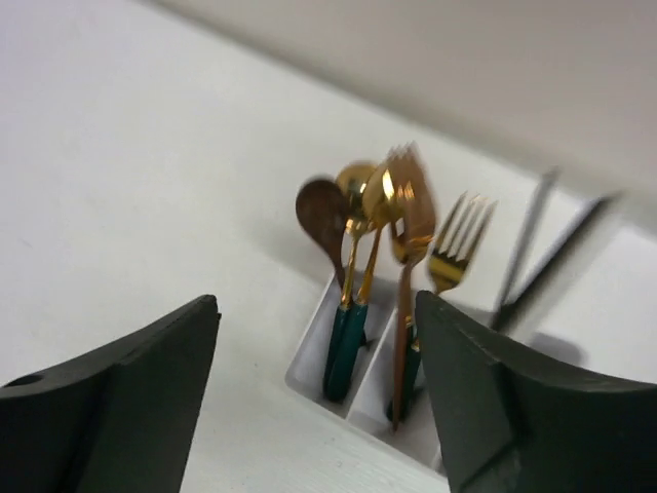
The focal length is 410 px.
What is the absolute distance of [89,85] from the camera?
40.8cm

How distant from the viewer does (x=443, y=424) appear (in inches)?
4.52

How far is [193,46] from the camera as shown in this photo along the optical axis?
16.64 inches

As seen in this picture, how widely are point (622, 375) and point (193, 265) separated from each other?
384 mm

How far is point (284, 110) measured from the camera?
40.5 centimetres

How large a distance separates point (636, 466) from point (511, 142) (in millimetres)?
384

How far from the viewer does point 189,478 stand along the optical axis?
0.314 m

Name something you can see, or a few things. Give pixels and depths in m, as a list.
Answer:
- copper fork (411, 200): 0.226 m
- brown spoon (320, 214): 0.254 m
- gold-headed fork (460, 231): 0.239 m
- dark teal handle (346, 334): 0.300 m

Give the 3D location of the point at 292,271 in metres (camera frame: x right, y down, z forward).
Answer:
(-0.034, 0.020, 0.361)

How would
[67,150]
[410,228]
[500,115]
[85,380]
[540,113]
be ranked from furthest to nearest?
1. [67,150]
2. [500,115]
3. [540,113]
4. [410,228]
5. [85,380]

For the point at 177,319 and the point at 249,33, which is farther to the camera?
the point at 249,33

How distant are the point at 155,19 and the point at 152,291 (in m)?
0.296

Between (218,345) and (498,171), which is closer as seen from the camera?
(218,345)

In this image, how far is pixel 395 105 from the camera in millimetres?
408

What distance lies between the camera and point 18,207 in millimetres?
371

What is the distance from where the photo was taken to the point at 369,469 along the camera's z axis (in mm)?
318

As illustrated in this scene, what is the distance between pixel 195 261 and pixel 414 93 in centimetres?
25.5

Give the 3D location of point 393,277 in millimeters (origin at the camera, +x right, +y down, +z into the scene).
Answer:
(56, 25, 362)
